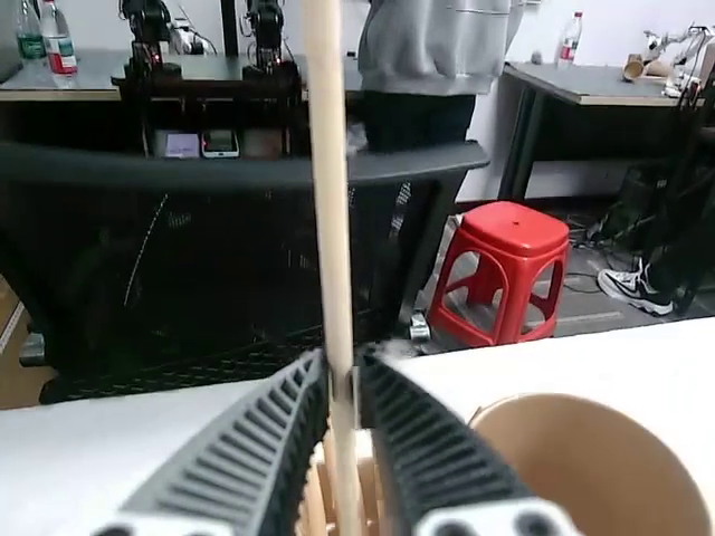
Prompt: What's the length of the vector from point (57, 94) to point (598, 46)? Answer in m. Tell me briefly.
Response: 2.086 meters or so.

Prompt: Compare the depth of point (593, 359) and point (57, 94). Which is farther? Tell me briefly.
Response: Point (57, 94), by depth.

Prompt: What's the depth to point (612, 203)? Answer in m. Answer in a sentence.
Response: It's 2.581 meters away.

Prompt: I'd like to know the distance between point (153, 517) and point (612, 203). Answer in m. Tell me briefly.
Response: About 2.879 meters.

Prompt: Figure out whether point (598, 46) or point (58, 219) is nearer the camera. Answer in a sentence.
Response: The nearer one is point (58, 219).

Prompt: Taking depth into account, what's the distance between point (590, 270) and point (58, 219)? Answer in m. Tell me briefly.
Response: 2.033 meters or so.

Prompt: what is distance of point (153, 517) to the camera
Answer in m. Tell me briefly.
Response: Depth: 0.075 meters.

